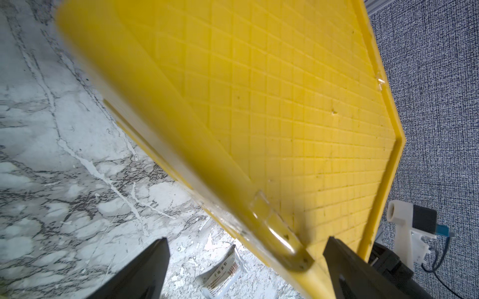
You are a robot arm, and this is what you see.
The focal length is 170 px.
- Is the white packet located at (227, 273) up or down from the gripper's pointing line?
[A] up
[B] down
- [B]
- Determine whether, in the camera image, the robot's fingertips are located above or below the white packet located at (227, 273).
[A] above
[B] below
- [A]
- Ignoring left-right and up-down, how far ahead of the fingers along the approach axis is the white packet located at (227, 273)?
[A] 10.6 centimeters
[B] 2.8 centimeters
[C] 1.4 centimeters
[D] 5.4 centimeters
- [A]
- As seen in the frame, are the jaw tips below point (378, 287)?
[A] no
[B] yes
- [A]
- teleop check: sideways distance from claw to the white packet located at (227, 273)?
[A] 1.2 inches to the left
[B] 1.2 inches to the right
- [A]
